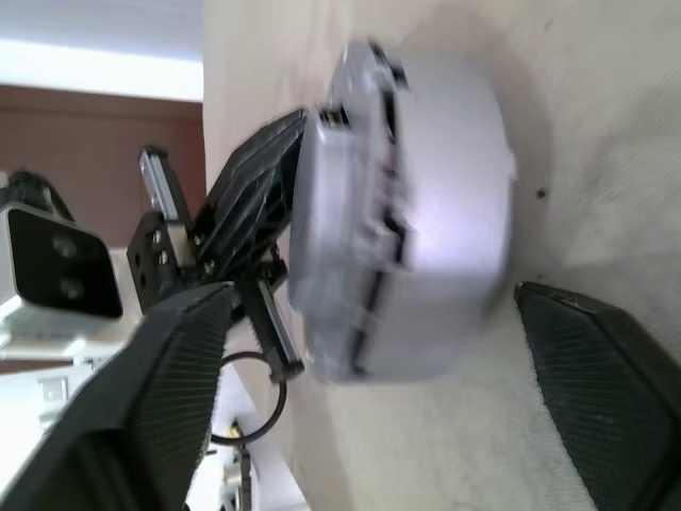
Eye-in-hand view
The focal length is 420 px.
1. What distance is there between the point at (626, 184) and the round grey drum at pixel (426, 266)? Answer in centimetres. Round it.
4 centimeters.
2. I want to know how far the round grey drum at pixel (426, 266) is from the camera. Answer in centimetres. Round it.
8 centimeters.
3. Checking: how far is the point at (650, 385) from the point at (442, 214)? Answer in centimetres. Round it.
4 centimeters.
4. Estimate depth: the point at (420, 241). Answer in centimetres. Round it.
8 centimeters.
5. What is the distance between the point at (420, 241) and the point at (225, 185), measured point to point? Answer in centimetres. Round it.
9 centimeters.
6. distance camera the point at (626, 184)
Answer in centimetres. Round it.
8 centimeters.
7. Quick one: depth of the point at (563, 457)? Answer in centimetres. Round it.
9 centimeters.
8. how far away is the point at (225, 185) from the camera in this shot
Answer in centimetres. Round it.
14 centimeters.
